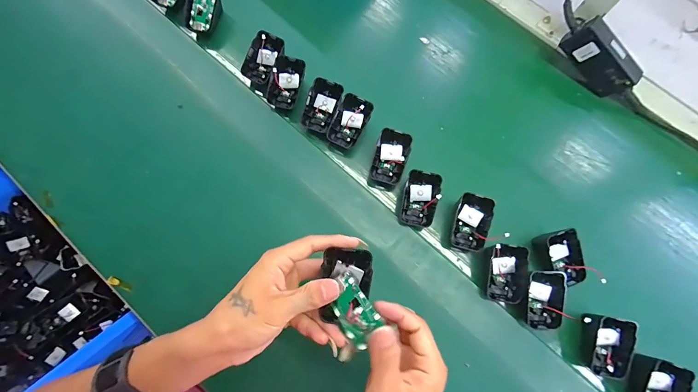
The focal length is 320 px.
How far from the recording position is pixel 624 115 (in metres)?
0.500

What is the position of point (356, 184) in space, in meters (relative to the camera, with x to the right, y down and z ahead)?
(0.010, -0.015, 0.430)

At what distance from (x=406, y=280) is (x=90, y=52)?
21.84 inches

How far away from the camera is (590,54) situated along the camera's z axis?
1.528ft

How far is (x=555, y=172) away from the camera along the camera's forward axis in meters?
0.486

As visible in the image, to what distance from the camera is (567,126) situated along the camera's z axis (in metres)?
0.495

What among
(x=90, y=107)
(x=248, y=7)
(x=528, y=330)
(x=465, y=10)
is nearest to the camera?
(x=528, y=330)

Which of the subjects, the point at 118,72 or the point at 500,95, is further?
the point at 500,95

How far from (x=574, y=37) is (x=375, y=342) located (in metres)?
0.515

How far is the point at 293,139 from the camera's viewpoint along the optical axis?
456mm

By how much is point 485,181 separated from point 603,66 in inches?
9.09

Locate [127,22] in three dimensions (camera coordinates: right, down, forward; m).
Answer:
(-0.327, -0.257, 0.469)

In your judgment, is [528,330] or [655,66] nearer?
[528,330]

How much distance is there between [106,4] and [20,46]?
13.3 cm

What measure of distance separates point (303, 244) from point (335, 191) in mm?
156

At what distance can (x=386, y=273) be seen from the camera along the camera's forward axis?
1.286 feet

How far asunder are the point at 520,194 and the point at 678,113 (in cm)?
27.4

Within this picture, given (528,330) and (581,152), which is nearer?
(528,330)

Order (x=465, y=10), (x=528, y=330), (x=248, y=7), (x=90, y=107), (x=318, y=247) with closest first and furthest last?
(x=318, y=247), (x=528, y=330), (x=90, y=107), (x=248, y=7), (x=465, y=10)

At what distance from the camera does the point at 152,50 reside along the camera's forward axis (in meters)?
0.467

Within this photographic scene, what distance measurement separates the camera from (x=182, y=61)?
0.461 metres

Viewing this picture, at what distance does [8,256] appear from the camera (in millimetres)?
564

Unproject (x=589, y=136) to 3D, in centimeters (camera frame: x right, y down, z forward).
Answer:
(36.8, -9.1, 48.6)
